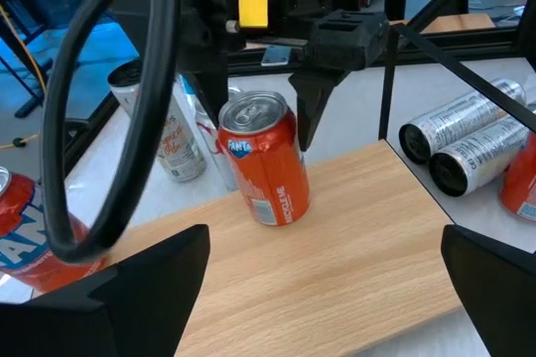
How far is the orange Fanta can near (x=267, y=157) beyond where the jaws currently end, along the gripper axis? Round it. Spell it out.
fourteen centimetres
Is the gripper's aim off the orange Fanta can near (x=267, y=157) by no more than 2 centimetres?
nope
